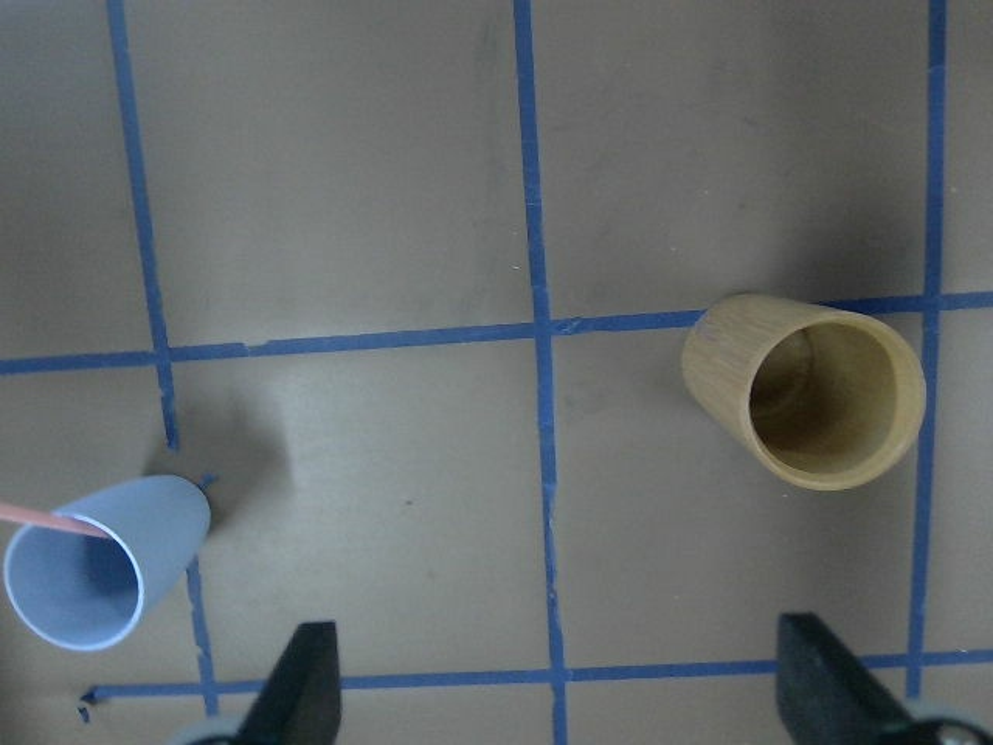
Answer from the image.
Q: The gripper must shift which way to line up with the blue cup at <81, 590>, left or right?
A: left
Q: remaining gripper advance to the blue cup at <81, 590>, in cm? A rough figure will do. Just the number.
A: 26
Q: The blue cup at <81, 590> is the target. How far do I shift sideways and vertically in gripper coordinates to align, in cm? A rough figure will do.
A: left 26 / down 10
